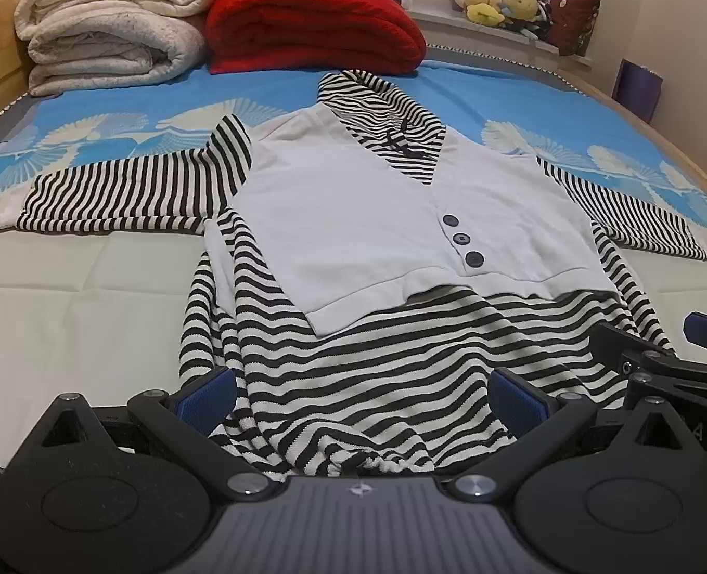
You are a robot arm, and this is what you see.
Which is closer: the surface at <606, 284>, the surface at <623, 57>?
surface at <606, 284>
What's the camera-distance offset of the surface at <593, 262> beyond the surface at <542, 324> (cm)?
7.2
Find the distance between the surface at <593, 262> and the surface at <606, 284>. [cm]
7.0
So how far away from us is the surface at <208, 308> in this picture (cm)?
30.5
Judging from the image, how far is the surface at <229, 148> from the surface at <542, 324> (cm)?
45.0
How far off is the surface at <637, 209> from whoever took this picture (cm)?
57.6
